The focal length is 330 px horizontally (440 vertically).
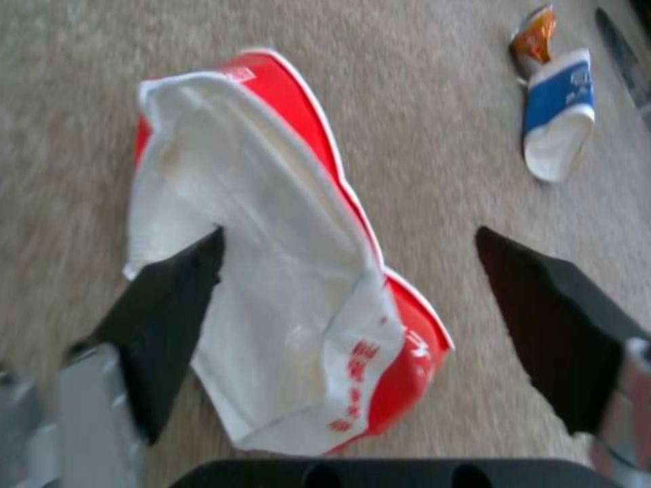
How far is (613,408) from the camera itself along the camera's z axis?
0.072 m

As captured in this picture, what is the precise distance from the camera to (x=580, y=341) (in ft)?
0.265

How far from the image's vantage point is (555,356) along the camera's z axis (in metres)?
0.089

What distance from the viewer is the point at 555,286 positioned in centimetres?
8.9

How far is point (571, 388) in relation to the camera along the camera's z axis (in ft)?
0.274

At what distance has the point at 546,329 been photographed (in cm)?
9.2

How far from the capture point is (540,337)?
0.094 metres

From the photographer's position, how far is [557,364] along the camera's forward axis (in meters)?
0.088

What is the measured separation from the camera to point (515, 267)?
0.106 metres
